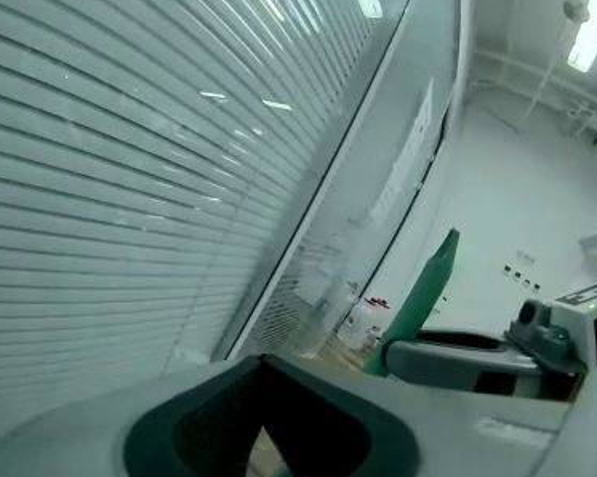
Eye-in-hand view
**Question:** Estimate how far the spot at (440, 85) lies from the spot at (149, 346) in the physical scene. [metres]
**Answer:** It's about 1.675 m.

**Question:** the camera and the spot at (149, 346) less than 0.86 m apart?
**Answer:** Yes.

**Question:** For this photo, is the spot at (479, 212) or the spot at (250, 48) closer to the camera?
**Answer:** The spot at (250, 48) is nearer the lens.

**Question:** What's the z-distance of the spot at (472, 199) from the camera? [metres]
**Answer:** Depth: 2.448 m.

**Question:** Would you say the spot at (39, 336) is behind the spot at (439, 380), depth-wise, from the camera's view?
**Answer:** Yes.

